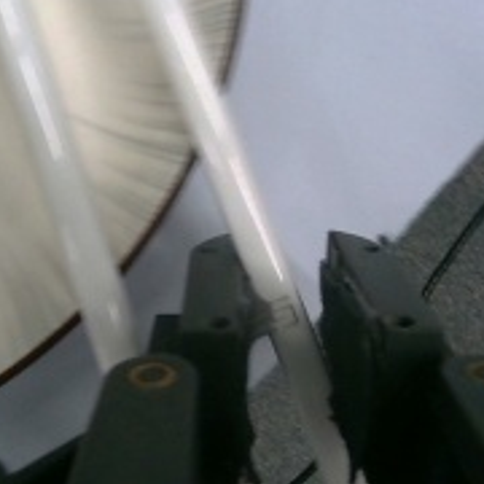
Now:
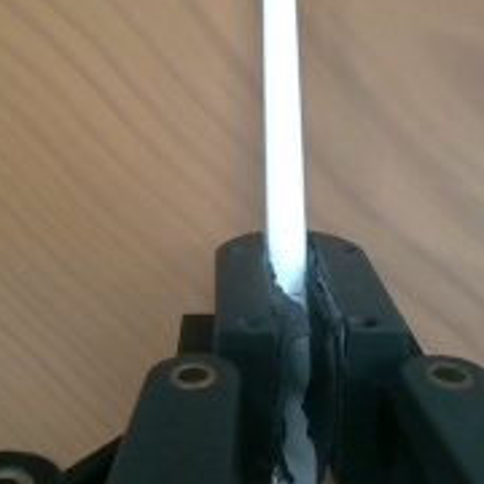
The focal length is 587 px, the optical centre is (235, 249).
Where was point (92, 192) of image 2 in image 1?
out of view
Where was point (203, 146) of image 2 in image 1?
out of view
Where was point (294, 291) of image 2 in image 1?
moved
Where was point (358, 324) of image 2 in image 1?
on the gripper
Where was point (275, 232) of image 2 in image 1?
moved
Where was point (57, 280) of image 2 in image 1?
out of view
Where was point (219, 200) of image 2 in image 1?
out of view
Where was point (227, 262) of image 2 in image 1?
on the gripper
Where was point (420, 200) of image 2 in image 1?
out of view
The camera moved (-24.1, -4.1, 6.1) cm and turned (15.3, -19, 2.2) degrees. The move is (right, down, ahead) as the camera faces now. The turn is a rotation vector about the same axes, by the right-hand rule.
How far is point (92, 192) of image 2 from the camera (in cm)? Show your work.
Match in image 1: out of view, so can't triangulate
Estimated depth ≈ 13.1 cm
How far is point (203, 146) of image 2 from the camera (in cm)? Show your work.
Match in image 1: out of view, so can't triangulate
Estimated depth ≈ 12.8 cm
